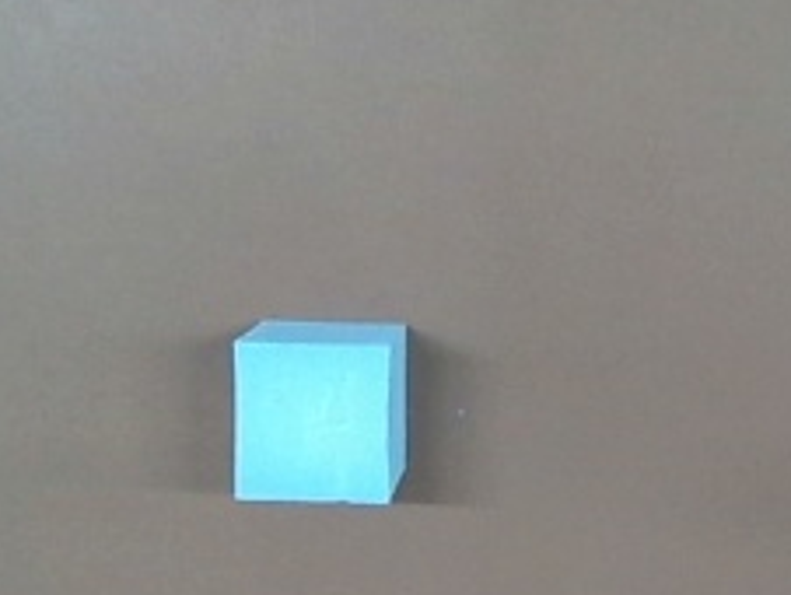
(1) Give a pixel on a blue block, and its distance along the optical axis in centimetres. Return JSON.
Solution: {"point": [320, 418], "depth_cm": 49}
